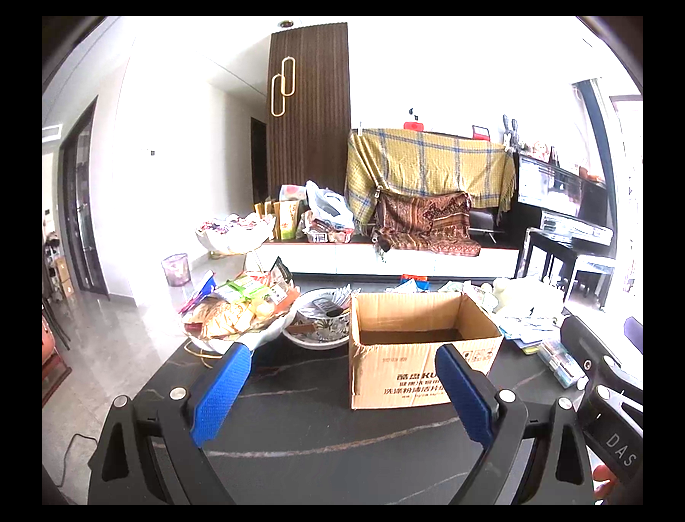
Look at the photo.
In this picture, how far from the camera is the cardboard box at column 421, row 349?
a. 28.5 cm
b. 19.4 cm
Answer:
a
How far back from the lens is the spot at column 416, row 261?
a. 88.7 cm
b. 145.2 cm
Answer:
b
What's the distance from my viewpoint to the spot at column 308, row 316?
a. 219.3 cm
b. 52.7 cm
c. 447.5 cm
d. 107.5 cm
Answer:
b
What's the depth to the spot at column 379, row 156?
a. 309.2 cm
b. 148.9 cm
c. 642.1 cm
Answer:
b
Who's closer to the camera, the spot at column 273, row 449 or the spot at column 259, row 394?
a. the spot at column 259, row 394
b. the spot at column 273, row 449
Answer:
b
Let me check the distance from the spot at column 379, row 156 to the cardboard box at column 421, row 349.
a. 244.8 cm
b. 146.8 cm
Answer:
b
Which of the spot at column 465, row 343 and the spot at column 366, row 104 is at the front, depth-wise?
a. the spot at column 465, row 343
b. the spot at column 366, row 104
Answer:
a
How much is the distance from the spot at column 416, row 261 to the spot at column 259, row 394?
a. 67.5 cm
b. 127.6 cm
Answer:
b
